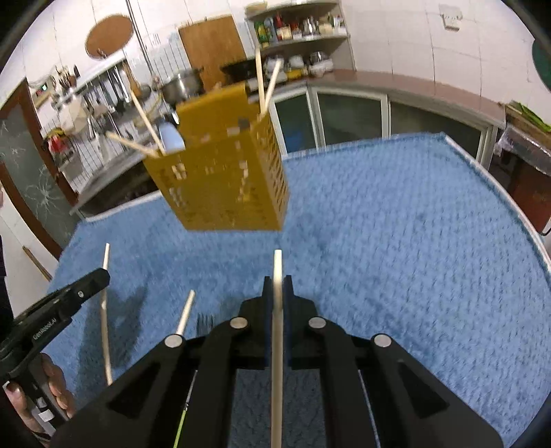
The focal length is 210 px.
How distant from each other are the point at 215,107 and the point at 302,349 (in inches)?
10.58

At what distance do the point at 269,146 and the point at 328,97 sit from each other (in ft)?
3.63

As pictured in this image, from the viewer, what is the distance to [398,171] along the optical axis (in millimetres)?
288

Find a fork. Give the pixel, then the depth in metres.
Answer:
(205, 322), 0.195 metres

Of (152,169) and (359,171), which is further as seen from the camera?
(359,171)

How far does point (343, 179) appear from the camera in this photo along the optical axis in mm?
304

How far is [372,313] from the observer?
16.4cm

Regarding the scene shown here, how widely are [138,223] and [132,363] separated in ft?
0.92

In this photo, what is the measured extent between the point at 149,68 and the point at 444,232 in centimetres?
169.5

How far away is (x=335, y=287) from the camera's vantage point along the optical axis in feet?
0.63

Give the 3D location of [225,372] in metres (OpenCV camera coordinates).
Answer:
(-0.016, 0.044, 0.052)

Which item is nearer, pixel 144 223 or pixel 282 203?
pixel 282 203

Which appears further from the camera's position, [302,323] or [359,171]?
[359,171]

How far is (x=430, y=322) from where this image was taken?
0.14 m

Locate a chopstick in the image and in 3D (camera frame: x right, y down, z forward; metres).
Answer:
(185, 312), at (-0.100, 0.094, 0.204)

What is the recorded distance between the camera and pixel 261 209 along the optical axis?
9.59 inches

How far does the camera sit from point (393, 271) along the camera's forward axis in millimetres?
186

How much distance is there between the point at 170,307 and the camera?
21.5cm

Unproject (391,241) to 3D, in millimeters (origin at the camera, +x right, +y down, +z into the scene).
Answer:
(128, 16, 211)
